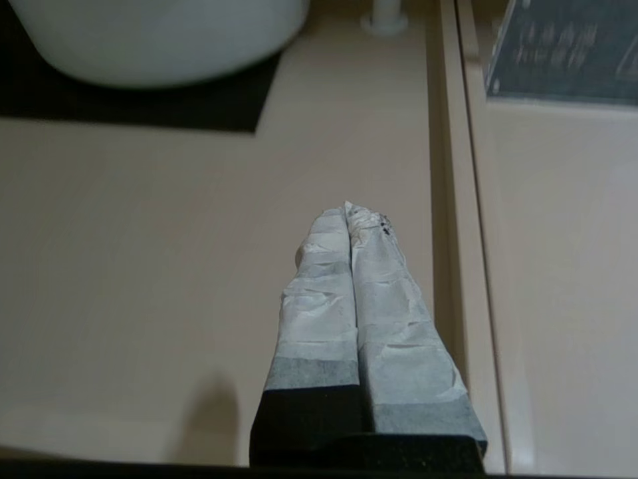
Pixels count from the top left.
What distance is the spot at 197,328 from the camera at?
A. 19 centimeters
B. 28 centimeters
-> B.
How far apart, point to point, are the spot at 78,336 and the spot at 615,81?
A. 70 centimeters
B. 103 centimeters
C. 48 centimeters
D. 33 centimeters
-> C.
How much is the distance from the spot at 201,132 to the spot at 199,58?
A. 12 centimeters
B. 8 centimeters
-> B.
